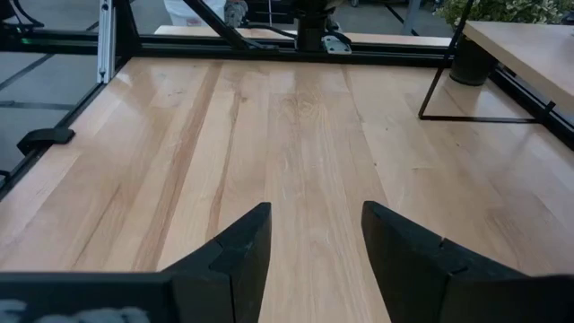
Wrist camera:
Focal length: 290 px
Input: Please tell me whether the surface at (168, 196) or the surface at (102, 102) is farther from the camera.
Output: surface at (102, 102)
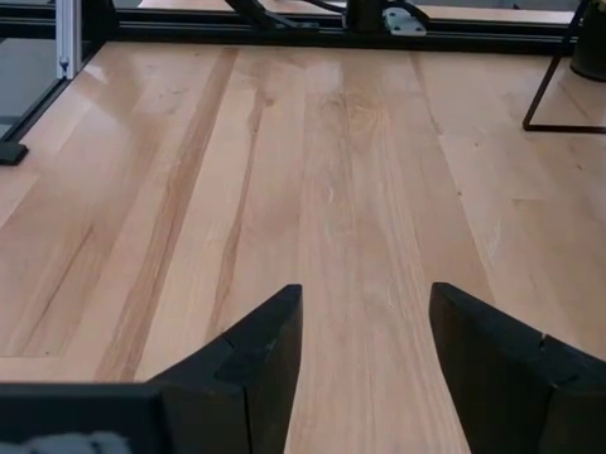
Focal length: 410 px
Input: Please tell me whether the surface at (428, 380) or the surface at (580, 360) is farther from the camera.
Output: surface at (428, 380)
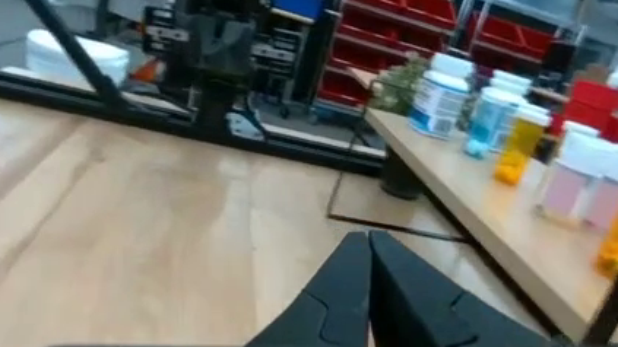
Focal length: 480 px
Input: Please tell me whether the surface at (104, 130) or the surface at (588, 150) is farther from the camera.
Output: surface at (104, 130)
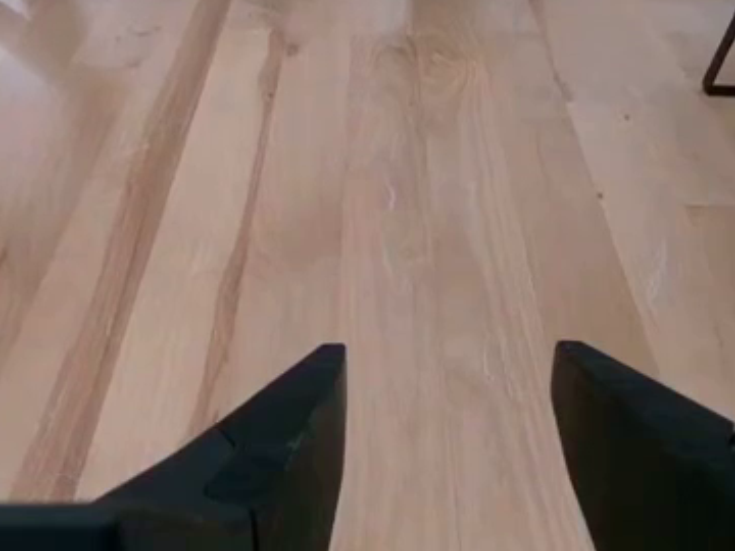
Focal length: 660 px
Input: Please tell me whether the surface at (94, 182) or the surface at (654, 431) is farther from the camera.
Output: surface at (94, 182)
